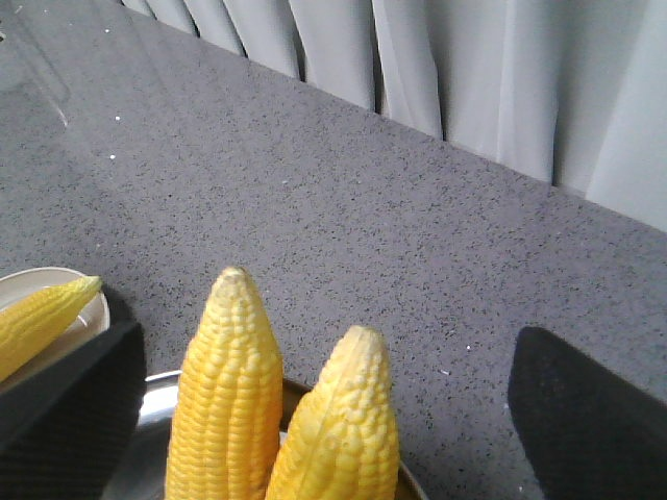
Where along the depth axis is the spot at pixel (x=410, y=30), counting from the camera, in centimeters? About 45.2 centimeters from the camera.
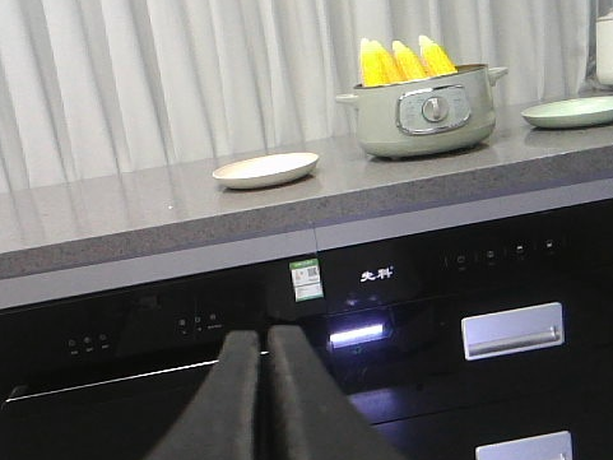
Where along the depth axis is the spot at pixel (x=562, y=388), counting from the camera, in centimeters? About 110.8 centimeters from the camera.
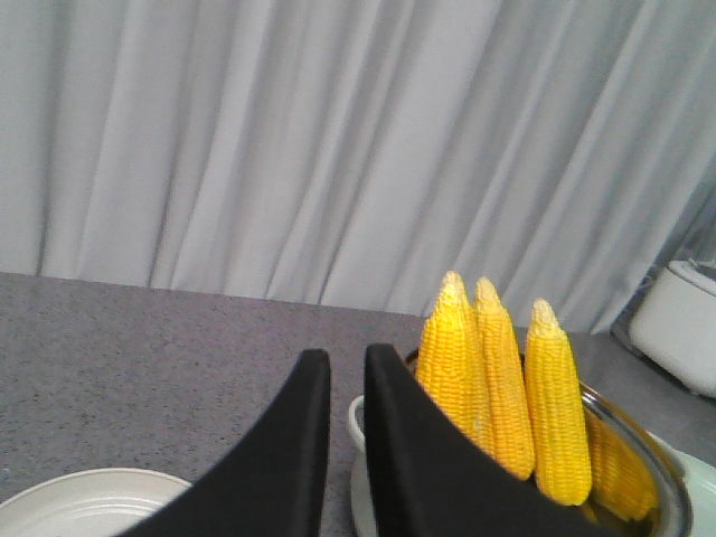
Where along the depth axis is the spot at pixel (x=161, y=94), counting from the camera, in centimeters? About 64.4 centimeters from the camera.
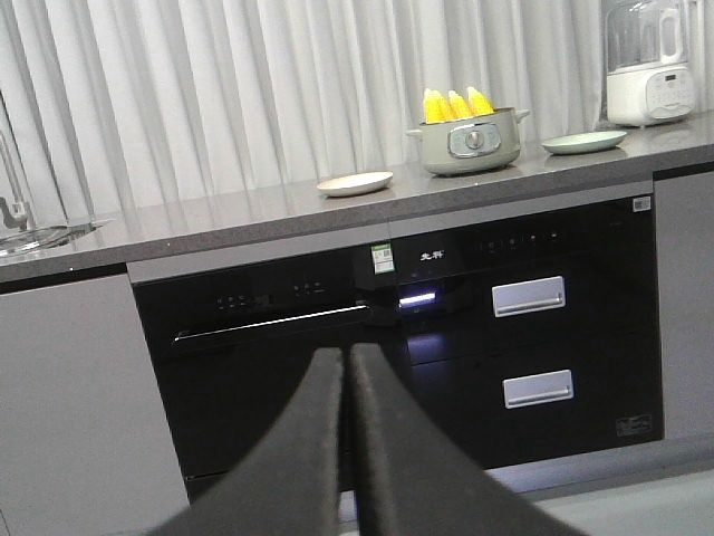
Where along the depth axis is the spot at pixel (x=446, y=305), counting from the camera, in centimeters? About 128.2 centimeters from the camera.
